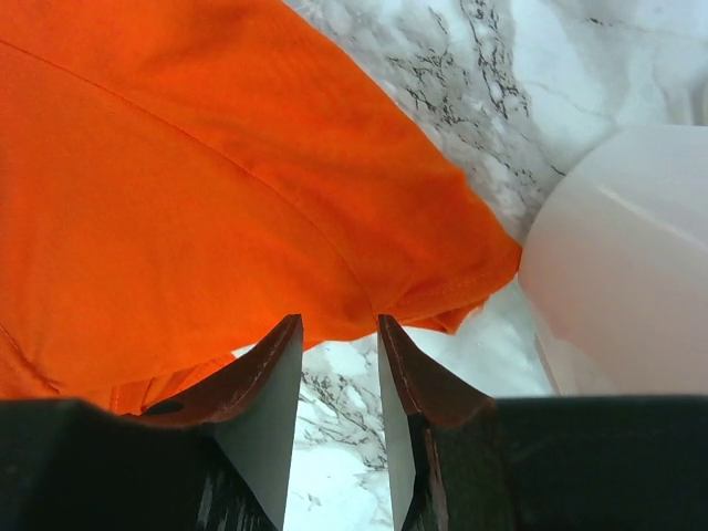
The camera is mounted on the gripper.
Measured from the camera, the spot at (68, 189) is 17cm away.
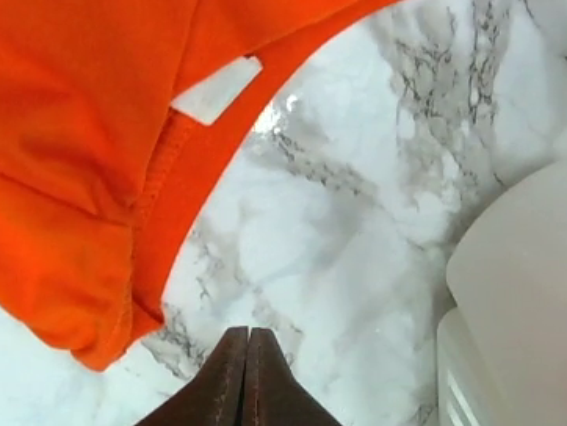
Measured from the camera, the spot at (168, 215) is 23cm away.
